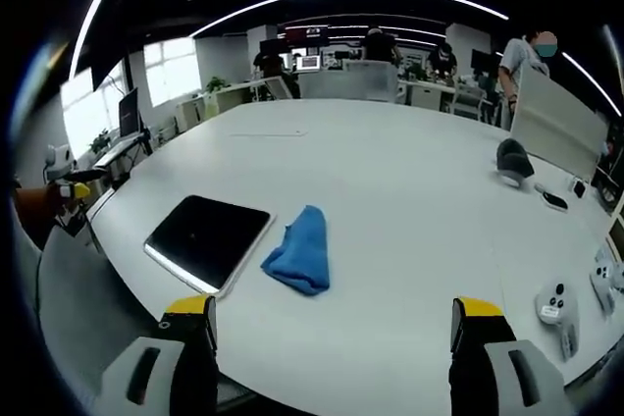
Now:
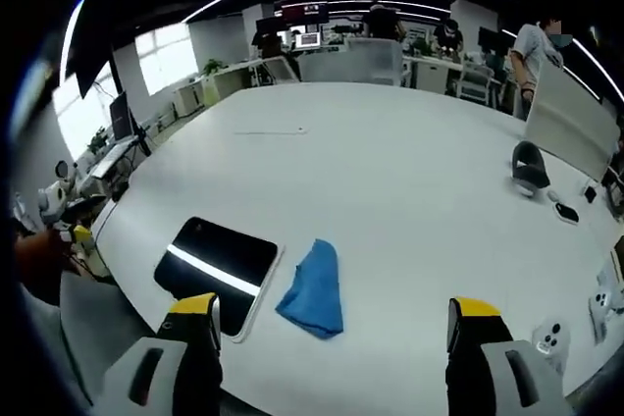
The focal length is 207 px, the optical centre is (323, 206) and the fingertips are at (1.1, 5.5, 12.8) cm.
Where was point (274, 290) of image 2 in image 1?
[261, 250]
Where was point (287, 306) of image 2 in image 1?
[273, 261]
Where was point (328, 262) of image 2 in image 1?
[316, 223]
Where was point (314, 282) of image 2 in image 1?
[302, 239]
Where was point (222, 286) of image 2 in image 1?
[210, 250]
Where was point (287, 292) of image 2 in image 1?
[274, 250]
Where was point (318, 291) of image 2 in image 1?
[305, 247]
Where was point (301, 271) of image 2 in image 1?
[290, 230]
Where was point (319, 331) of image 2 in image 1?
[304, 283]
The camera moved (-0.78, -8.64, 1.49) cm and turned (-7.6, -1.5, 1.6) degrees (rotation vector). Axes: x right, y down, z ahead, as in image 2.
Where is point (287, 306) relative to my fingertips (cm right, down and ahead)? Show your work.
Same point in image 1: (273, 261)
Lens distortion: too large to triangulate
Depth ≈ 23.2 cm
Right of the camera ≈ -4.4 cm
Down from the camera ≈ 12.3 cm
Offset = (right, down, depth) - fingertips = (-4.4, 12.3, 23.2) - (1.1, 5.5, 12.8) = (-5.5, 6.8, 10.4) cm
Is that point where the fingertips would close? no
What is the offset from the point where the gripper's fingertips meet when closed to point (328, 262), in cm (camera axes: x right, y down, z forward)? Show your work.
Same point in image 1: (316, 223)
Lens distortion: small
With the camera's turn undone = (316, 223) rotated by (7.6, 1.5, -1.6) degrees = (322, 196)
Parallax in y = 196 - 262 = -66 px
Pixels from centre = 196 - 206 = -10 px
Depth = (focal length * move down - pixels from centre * move ahead) / parallax = (207 * (-8.64) - (-10) * 1.49) / (-66) = (-1788.48 - (-14.9)) / (-66) = -1773.58 / (-66) = 26.9 cm
Right of the camera ≈ 0.6 cm
Down from the camera ≈ 7.5 cm
Offset = (right, down, depth) - fingertips = (0.6, 7.5, 26.9) - (1.1, 5.5, 12.8) = (-0.5, 2.0, 14.1) cm
Is that point where the fingertips would close? no
